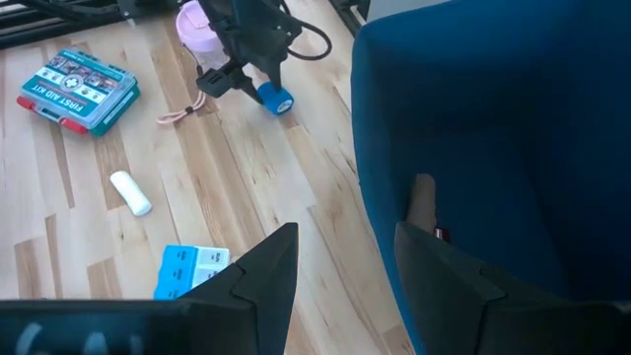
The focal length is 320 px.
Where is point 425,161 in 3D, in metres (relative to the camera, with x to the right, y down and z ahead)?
(0.188, -0.032, 0.550)

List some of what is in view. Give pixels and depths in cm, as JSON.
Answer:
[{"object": "blue cube", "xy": [274, 99], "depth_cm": 56.4}]

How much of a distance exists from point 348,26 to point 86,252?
645 millimetres

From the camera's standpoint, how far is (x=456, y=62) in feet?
1.410

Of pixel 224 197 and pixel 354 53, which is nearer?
pixel 354 53

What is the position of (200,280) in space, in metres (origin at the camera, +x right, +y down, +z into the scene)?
(-0.158, 0.137, 0.433)

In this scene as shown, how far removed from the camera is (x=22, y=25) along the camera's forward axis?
62.7cm

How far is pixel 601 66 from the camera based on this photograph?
34.9 centimetres

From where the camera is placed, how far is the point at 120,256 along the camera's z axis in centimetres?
47.0

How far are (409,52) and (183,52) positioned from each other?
0.459 metres

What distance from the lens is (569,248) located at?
17.69 inches

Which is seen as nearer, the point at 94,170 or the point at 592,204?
the point at 592,204

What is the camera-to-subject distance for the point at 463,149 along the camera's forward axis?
0.552m

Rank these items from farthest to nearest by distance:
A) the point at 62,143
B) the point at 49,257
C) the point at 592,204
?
1. the point at 62,143
2. the point at 49,257
3. the point at 592,204

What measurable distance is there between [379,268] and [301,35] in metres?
0.497

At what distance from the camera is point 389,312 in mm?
466

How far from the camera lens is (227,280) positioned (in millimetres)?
66

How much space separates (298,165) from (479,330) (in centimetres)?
49.8
